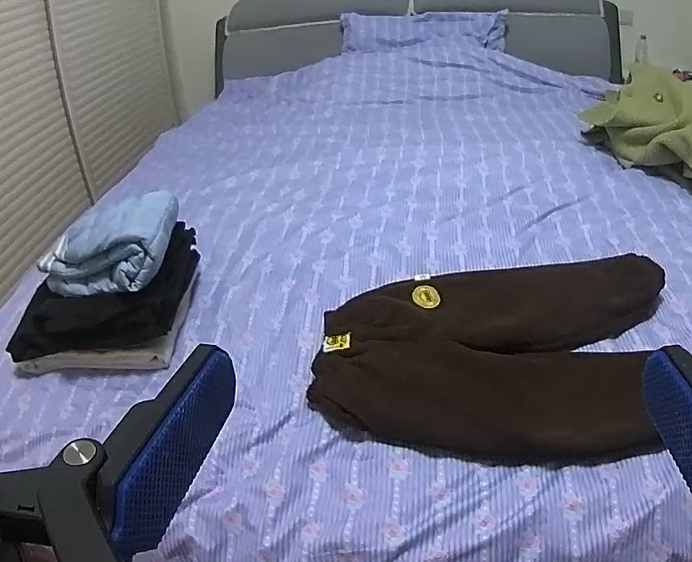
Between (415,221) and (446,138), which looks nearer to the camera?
(415,221)

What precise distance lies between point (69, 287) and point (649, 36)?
2.628 meters

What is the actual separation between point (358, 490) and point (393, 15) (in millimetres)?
1985

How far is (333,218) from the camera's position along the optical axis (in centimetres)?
99.7

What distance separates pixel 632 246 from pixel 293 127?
106.6 centimetres

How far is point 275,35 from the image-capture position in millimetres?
2060

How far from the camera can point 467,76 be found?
162.3 centimetres

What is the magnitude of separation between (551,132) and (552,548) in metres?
1.159

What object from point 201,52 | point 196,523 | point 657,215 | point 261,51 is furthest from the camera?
point 201,52

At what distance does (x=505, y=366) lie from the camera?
24.23 inches

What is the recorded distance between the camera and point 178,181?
1271 millimetres

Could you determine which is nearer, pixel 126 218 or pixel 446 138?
pixel 126 218

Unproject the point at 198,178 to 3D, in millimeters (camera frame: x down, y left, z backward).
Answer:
(-260, 402, -1259)

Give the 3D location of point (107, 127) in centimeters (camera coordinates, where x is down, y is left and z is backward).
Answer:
(-66.5, 116.0, -206.4)

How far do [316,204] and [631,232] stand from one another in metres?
0.658

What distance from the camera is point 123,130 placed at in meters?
2.194

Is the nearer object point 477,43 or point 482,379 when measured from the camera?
point 482,379

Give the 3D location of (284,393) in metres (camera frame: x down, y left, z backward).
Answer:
(0.157, 0.088, -0.675)

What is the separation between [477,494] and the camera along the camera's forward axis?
0.518m

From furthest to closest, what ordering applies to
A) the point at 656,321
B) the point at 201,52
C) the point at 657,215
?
1. the point at 201,52
2. the point at 657,215
3. the point at 656,321

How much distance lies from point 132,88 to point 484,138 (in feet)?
6.062

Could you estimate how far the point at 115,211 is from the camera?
763mm

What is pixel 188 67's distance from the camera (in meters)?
2.539
